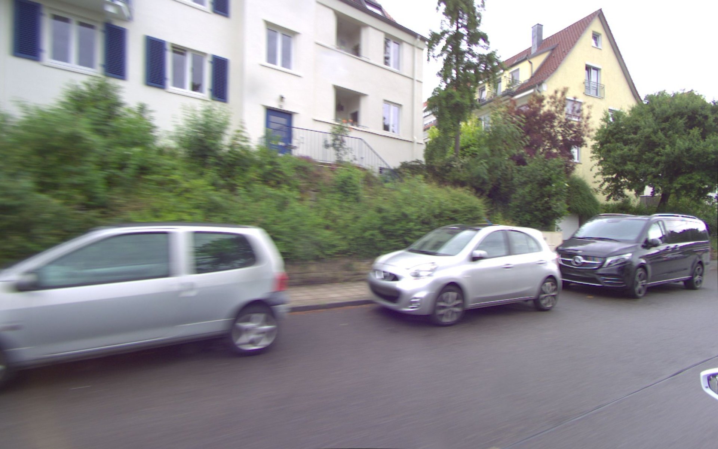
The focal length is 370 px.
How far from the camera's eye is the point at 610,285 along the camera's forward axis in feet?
29.9

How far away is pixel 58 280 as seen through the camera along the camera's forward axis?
128 inches

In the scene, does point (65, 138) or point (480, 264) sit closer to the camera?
point (480, 264)

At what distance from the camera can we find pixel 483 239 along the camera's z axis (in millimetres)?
7910

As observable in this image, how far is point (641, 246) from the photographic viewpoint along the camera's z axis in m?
8.57

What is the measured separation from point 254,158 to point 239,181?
1158 mm

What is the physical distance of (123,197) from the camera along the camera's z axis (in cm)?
706

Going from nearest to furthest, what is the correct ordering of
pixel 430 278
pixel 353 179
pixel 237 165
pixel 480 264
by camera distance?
pixel 430 278 → pixel 480 264 → pixel 237 165 → pixel 353 179

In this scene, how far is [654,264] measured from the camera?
8930 millimetres

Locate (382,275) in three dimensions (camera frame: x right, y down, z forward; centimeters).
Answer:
(33, 72, 576)

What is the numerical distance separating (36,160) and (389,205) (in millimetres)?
7273

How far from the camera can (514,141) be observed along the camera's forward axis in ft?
47.1

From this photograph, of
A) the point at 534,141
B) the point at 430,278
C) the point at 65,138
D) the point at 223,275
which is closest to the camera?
the point at 223,275

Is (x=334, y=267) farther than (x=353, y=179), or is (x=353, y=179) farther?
(x=353, y=179)

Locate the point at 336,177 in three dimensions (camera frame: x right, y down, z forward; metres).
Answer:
(-0.68, -1.28, 9.87)

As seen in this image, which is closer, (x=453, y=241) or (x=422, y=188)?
(x=453, y=241)

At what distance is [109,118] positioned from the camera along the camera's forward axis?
8.07m

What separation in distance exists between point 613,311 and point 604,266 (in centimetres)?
214

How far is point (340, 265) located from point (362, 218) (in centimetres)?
122

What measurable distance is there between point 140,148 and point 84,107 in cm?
140

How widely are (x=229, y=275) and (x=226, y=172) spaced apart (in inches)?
232

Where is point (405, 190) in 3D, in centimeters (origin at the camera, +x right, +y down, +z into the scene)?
(128, -102, 1064)

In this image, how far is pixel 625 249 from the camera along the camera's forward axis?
27.2ft
